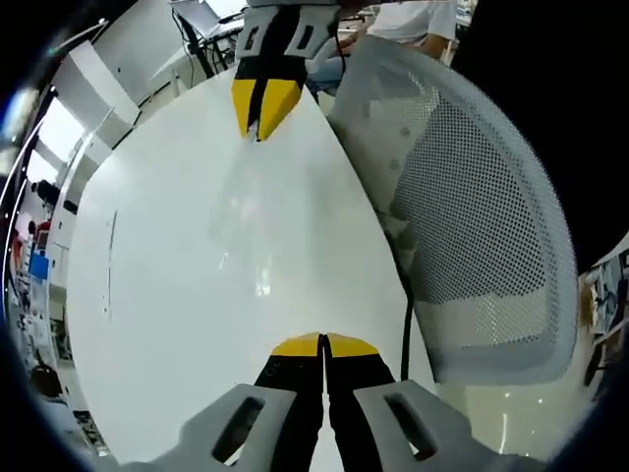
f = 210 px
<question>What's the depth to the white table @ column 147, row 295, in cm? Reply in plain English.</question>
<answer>Looking through the camera, the white table @ column 147, row 295 is about 27cm away.</answer>
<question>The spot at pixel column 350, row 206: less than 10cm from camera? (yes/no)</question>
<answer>No.</answer>
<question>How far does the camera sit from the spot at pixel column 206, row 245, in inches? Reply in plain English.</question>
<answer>The spot at pixel column 206, row 245 appears at a camera distance of 11in.</answer>
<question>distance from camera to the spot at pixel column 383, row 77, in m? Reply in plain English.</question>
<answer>The spot at pixel column 383, row 77 has a depth from the camera of 0.21m.</answer>
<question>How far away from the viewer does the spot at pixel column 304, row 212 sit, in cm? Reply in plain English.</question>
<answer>Looking through the camera, the spot at pixel column 304, row 212 is about 27cm away.</answer>
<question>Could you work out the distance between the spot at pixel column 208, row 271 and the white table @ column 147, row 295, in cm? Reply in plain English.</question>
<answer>The estimated distance from the white table @ column 147, row 295 to the spot at pixel column 208, row 271 is 16cm.</answer>
